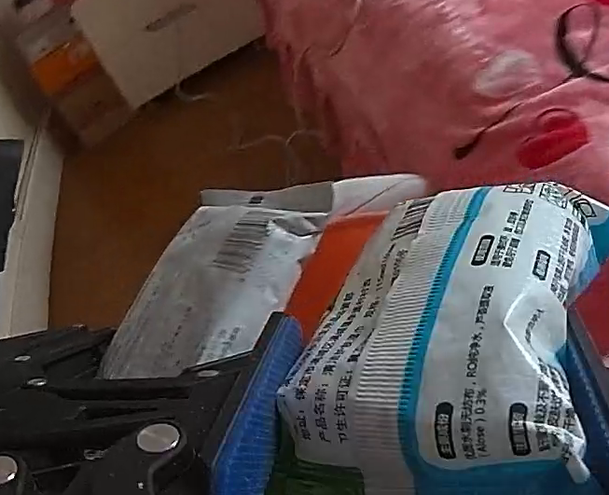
Along the viewing direction, how far away is the spot at pixel (136, 288)?
1: 227.6 centimetres 2: 120.1 centimetres
2

Along the viewing direction, how far away is the spot at pixel (138, 171)?
1: 151.6 centimetres 2: 330.7 centimetres 3: 69.5 centimetres
1

Along the viewing direction, how far away is the spot at pixel (260, 433)?
1: 34.5 centimetres 2: 9.6 centimetres 3: 65.6 centimetres 4: 18.2 centimetres
2

Along the viewing direction, how far away is the spot at pixel (38, 383)?
1: 30.2 centimetres 2: 17.0 centimetres
2

Along the viewing direction, how far away is the spot at pixel (76, 269)?
1: 69.1 centimetres 2: 135.8 centimetres
2

Along the viewing direction, how far away is the spot at pixel (574, 115)?
1: 304.4 centimetres 2: 35.6 centimetres 3: 148.8 centimetres 4: 72.8 centimetres
2

Estimate the distance from the camera to the spot at pixel (559, 237).
1: 22.5 centimetres 2: 10.9 centimetres 3: 5.2 centimetres 4: 46.5 centimetres
2

